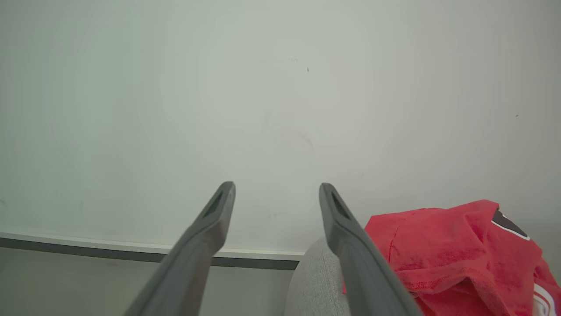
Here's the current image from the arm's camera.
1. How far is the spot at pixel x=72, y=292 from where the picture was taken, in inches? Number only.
21
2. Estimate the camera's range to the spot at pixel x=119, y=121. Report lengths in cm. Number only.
50
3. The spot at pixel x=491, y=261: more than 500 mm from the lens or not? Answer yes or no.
no
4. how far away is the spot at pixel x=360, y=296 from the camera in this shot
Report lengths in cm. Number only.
6
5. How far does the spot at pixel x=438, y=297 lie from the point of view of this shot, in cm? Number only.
20
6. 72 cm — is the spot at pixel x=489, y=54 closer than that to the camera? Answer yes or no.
yes
